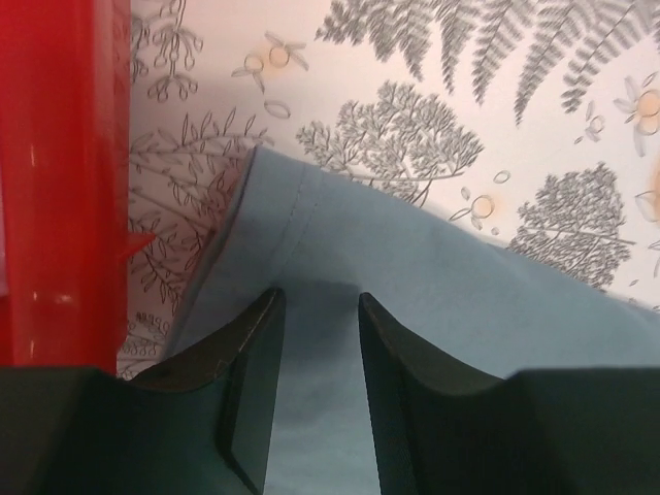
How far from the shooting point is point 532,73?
0.151 meters

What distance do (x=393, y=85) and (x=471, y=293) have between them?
85mm

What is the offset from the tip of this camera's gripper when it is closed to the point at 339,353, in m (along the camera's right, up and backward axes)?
(0.008, -0.022, -0.009)

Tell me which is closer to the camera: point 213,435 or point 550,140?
point 213,435

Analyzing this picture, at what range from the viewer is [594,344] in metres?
0.175

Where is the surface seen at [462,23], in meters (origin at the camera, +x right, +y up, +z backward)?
(0.050, 0.082, -0.144)

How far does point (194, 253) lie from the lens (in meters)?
0.146

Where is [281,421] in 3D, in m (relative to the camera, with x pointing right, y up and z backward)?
(-0.016, -0.067, -0.160)

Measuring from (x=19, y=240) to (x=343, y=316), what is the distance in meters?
0.111

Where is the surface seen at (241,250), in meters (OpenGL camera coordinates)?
(-0.028, 0.000, -0.143)

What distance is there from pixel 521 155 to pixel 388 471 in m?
0.128

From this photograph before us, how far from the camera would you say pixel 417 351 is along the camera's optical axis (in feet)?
0.295

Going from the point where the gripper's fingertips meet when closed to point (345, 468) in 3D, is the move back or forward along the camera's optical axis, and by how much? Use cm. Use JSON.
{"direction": "forward", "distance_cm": 2.1}

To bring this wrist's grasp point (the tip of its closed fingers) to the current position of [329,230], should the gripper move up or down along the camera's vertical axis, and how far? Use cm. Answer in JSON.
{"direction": "up", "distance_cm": 2.5}

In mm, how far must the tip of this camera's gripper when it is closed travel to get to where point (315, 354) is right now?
23

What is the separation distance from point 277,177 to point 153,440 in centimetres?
10.2

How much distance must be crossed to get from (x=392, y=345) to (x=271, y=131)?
0.286ft

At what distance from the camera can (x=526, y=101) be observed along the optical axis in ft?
0.503

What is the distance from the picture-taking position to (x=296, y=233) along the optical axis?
14.3 centimetres

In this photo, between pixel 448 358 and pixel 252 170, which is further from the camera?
pixel 252 170

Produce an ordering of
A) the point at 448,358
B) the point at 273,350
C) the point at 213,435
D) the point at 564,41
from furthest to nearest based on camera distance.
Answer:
the point at 564,41 > the point at 273,350 > the point at 448,358 > the point at 213,435

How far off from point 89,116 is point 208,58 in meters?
0.082

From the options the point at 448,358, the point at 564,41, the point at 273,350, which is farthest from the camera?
the point at 564,41

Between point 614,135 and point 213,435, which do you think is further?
point 614,135

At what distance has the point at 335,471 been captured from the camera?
170 millimetres

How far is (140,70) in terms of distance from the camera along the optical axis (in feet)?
0.431

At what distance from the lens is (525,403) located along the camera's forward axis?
0.033 meters
